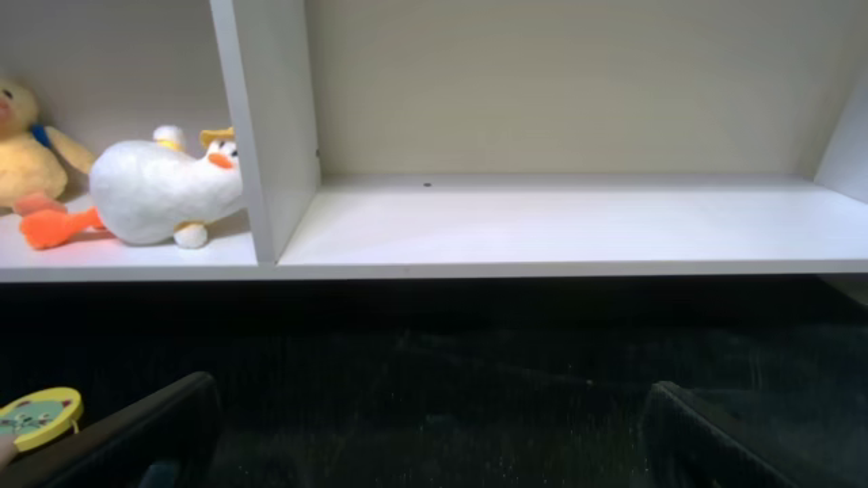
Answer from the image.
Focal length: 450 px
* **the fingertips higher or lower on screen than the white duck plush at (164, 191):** lower
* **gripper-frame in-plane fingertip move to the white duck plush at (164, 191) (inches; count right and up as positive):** -7.5, -1.5
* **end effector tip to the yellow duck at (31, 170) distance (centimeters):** 44.4
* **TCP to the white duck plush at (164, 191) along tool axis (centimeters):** 21.5
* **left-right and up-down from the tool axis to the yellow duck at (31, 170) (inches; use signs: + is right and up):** -13.5, -1.7
